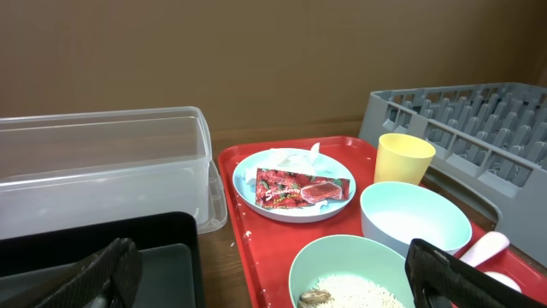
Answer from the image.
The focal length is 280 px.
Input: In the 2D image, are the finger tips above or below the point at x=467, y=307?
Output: Above.
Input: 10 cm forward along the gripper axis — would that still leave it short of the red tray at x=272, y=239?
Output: Yes.
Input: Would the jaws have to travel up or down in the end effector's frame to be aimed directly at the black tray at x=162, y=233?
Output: Down.
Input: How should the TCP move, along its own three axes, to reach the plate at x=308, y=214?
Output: Right by 5 cm, down by 16 cm and forward by 23 cm.
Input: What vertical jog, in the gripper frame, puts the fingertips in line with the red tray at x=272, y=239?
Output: Down by 17 cm.
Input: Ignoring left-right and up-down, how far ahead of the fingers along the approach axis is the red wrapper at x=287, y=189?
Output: 25 cm.
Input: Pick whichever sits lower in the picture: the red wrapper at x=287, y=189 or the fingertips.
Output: The fingertips.
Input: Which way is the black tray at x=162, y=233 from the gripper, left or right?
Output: Left.
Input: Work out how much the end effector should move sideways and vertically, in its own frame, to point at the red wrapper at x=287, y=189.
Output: Right by 2 cm and down by 14 cm.
